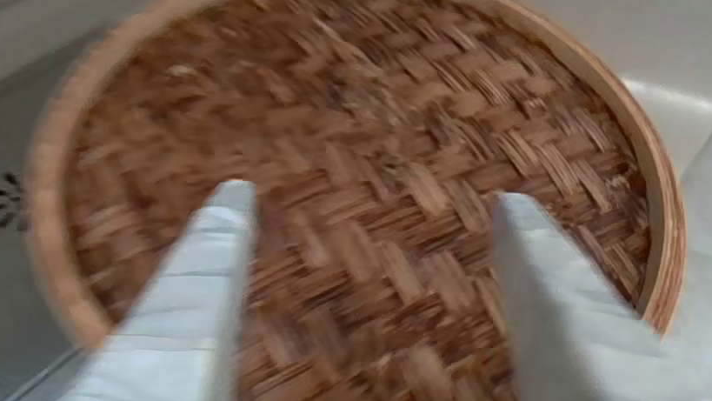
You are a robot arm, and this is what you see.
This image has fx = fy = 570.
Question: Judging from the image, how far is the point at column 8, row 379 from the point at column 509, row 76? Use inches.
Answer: ~17.9 in

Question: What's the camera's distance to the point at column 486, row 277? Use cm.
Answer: ~20.1 cm

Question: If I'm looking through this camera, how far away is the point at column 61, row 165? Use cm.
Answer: ~18.4 cm

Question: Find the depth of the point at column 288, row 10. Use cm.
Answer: ~26.1 cm

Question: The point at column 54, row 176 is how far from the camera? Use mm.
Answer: ~180 mm

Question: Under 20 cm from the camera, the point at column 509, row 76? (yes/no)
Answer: no

